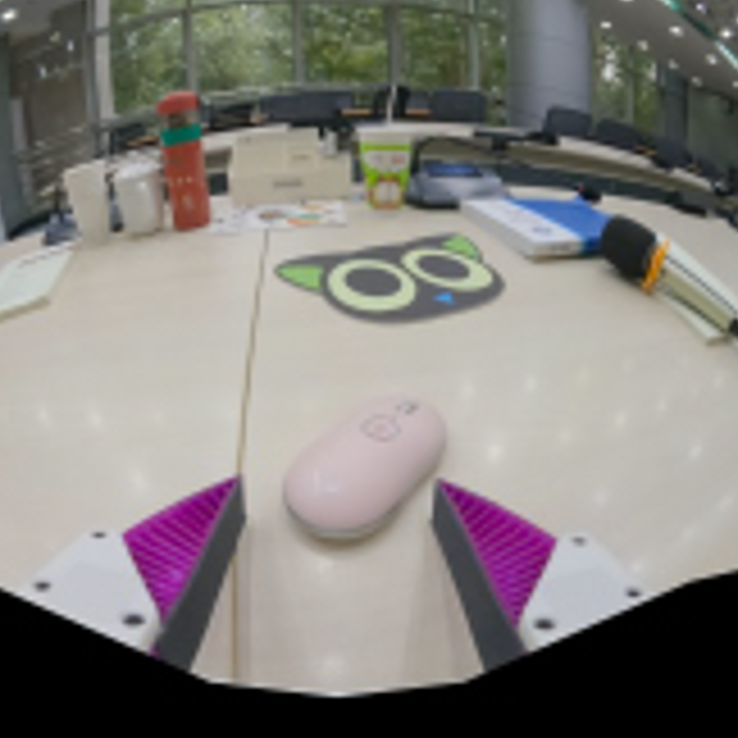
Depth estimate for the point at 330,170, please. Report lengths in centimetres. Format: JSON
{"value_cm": 63.0}

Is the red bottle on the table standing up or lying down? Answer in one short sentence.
The red bottle is standing upright.

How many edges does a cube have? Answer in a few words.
It has twelve edges.

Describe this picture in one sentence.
A gripper with purple ridged fingers is positioned around a pink computer mouse on a light table, with a cat-face mat, a microphone, a bottle and other items behind it.

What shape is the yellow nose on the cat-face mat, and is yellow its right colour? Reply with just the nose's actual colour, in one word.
Blue

